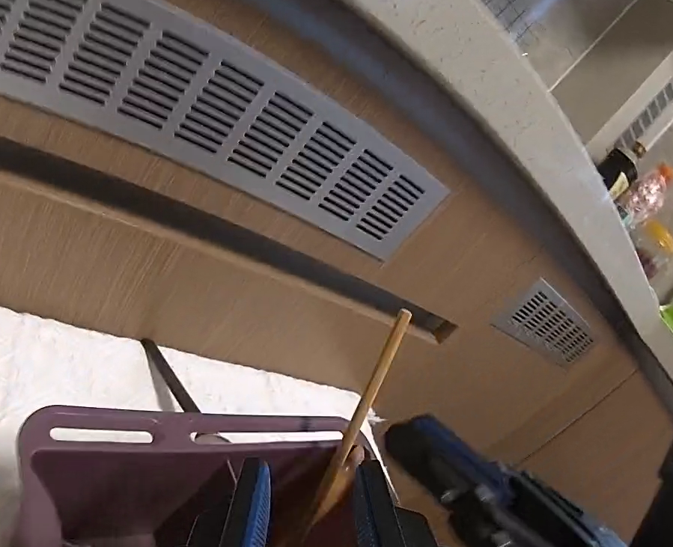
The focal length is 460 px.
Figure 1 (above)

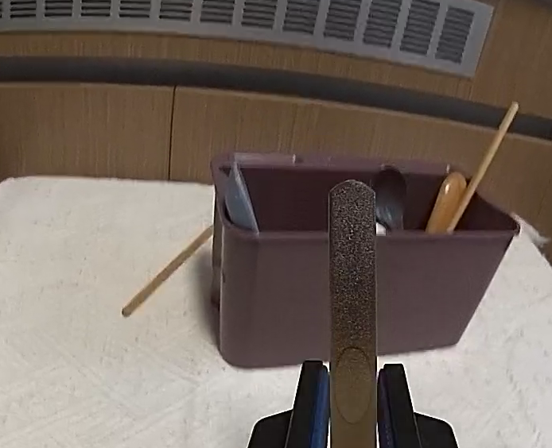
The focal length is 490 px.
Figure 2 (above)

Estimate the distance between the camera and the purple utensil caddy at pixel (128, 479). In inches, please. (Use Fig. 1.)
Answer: About 6.2 inches.
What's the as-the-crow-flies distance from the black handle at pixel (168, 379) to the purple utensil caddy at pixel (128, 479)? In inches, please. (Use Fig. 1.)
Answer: About 6.6 inches.
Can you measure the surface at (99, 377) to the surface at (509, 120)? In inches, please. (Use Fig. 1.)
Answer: About 13.1 inches.
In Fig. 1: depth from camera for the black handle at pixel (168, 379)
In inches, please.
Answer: About 12.5 inches.
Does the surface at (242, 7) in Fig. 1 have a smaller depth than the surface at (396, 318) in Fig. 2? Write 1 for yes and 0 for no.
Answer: 1
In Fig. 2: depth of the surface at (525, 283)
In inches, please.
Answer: About 16.3 inches.
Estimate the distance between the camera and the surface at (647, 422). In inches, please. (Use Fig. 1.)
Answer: About 24.3 inches.
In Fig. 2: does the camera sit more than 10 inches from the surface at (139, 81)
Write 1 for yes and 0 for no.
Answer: 1
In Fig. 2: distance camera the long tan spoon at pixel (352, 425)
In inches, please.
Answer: About 3.8 inches.
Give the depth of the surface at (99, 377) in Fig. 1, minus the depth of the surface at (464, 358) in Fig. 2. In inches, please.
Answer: -1.7 inches.
